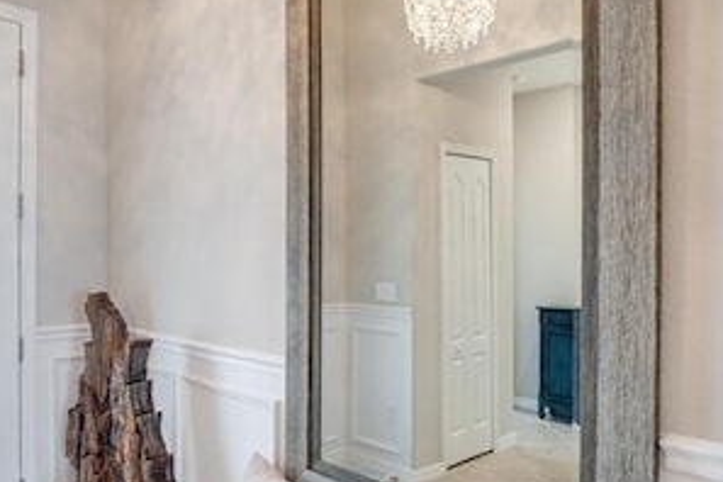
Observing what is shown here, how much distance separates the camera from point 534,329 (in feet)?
5.16

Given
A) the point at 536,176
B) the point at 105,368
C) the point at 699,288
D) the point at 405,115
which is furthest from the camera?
the point at 105,368

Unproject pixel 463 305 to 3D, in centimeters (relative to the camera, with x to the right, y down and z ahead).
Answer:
(25, 17, 174)

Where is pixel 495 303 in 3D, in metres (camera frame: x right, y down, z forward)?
(0.32, 0.16, 1.67)

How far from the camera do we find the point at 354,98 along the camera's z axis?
1.96m

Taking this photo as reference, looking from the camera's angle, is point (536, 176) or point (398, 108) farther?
point (398, 108)

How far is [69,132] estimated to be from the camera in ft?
9.21

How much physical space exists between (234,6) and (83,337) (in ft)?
5.43

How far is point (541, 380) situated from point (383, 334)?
1.62 ft

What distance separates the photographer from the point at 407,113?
1.85m

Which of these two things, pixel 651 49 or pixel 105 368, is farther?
pixel 105 368

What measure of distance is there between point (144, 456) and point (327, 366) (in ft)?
2.93

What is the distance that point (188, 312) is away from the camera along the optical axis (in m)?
2.49

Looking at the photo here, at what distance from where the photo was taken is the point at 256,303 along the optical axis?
221 cm

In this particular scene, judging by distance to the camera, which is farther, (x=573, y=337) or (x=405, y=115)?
(x=405, y=115)

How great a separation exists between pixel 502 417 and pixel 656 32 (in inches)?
36.1

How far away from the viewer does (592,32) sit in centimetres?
141

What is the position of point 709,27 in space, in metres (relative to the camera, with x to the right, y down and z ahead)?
(0.62, -0.39, 1.29)

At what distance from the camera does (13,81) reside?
2.61 meters

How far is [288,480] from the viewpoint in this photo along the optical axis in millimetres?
1995

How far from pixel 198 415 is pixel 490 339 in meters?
1.31

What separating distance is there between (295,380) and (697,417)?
110cm

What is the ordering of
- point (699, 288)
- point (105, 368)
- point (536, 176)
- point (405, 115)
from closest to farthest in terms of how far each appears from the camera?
1. point (699, 288)
2. point (536, 176)
3. point (405, 115)
4. point (105, 368)
